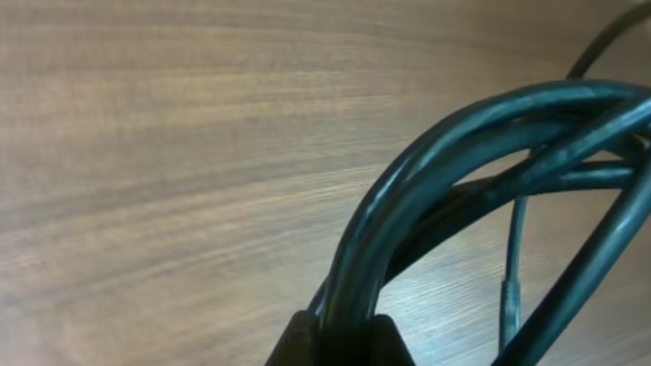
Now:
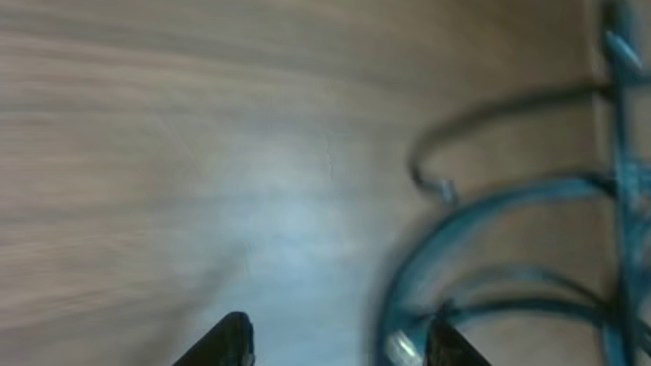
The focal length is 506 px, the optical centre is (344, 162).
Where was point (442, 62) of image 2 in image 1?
hidden
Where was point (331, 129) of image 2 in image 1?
hidden
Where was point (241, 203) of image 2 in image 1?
hidden
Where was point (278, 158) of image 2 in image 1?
hidden
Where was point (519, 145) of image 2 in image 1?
hidden
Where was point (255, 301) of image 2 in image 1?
out of view
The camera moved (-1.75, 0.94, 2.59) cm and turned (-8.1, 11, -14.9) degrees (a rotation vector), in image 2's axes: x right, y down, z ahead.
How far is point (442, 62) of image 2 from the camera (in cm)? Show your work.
In image 1: hidden, so can't triangulate
Depth ≈ 54.7 cm
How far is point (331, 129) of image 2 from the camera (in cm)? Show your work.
In image 1: hidden, so can't triangulate
Depth ≈ 42.3 cm
